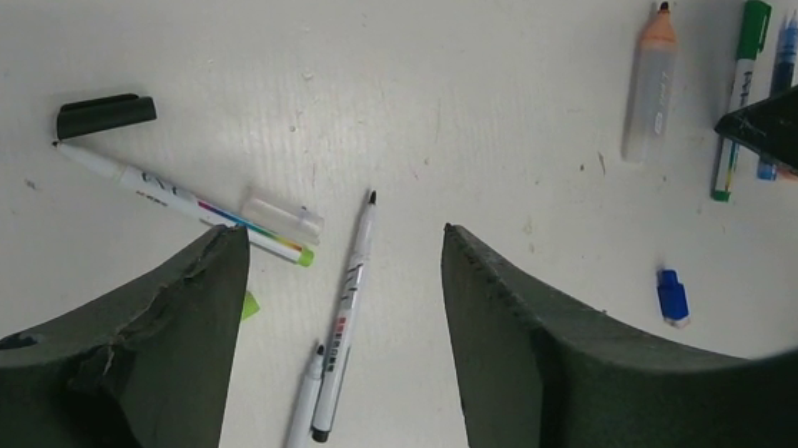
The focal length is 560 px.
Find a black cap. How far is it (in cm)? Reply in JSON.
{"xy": [106, 116], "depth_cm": 24.3}
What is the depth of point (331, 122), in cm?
28.9
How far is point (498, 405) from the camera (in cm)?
9.3
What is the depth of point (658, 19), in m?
0.350
